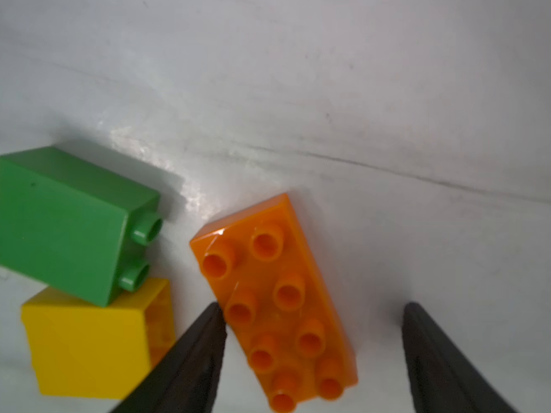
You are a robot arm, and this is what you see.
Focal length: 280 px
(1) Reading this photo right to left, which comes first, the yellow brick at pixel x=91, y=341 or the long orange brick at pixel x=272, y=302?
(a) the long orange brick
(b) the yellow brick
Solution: (a) the long orange brick
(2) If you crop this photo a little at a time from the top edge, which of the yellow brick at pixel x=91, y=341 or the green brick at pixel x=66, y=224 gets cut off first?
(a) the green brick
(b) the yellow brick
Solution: (a) the green brick
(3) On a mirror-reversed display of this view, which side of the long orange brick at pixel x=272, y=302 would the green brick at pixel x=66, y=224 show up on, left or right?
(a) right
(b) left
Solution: (a) right
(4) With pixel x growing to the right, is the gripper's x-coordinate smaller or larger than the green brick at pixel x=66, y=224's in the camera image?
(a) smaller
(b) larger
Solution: (b) larger
